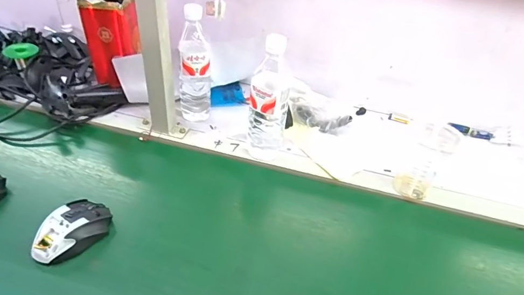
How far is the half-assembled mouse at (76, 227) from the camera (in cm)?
54.4
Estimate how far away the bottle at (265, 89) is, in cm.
65.8
